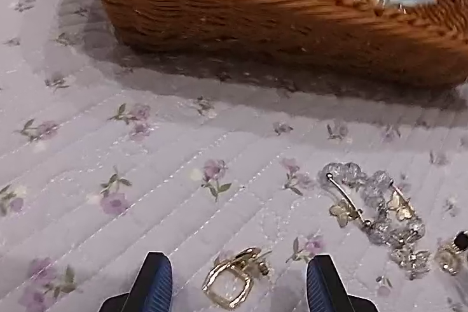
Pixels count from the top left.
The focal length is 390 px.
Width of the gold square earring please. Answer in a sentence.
Width-wise, the gold square earring comes in at 0.6 in.
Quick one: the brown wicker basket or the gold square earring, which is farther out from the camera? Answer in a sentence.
Comparing how far the gold square earring and the brown wicker basket are from the camera, the farther is the brown wicker basket.
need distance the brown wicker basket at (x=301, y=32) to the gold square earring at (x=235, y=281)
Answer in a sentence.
The vector from the brown wicker basket to the gold square earring has a length of 4.7 in.
